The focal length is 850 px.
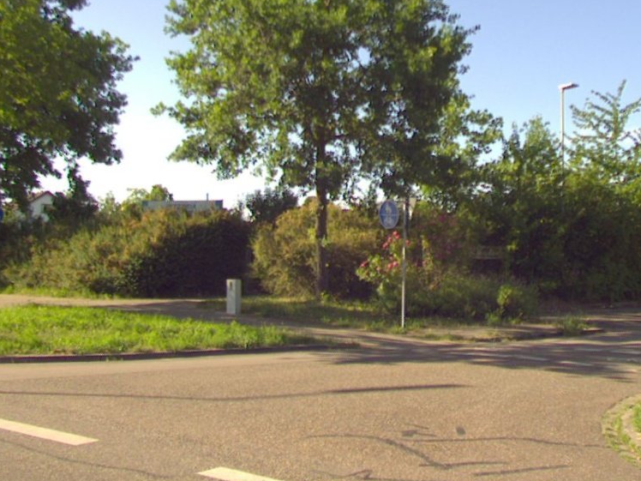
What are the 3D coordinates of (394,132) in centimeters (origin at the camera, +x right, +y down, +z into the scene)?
(181, -255, 2075)

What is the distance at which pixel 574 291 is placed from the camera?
27.1 m

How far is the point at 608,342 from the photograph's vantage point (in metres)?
17.4

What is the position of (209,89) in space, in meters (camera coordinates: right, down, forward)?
(-2.64, -3.52, 20.50)

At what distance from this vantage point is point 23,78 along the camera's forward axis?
1759cm

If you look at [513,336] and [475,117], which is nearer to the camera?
[513,336]

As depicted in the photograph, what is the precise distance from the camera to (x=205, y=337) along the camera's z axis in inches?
598

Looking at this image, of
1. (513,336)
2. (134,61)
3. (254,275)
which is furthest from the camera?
(134,61)

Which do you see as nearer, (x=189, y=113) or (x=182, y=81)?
(x=182, y=81)

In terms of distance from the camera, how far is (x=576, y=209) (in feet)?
91.4

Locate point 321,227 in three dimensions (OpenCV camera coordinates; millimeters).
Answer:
(39, -335, 22275)

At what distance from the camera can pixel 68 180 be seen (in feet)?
115

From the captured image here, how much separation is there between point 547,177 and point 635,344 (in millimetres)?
11408

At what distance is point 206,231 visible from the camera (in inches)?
1083

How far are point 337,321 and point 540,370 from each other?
8.00 meters

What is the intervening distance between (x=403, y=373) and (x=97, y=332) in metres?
6.21

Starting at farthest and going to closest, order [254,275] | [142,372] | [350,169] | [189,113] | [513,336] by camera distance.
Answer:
[254,275] → [189,113] → [350,169] → [513,336] → [142,372]

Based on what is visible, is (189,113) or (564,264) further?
(564,264)

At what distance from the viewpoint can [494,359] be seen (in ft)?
45.0

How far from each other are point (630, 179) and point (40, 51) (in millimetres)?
21267

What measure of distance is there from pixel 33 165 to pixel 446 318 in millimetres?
18714

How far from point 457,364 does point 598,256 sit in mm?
16925

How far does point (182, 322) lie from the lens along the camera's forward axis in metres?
18.0
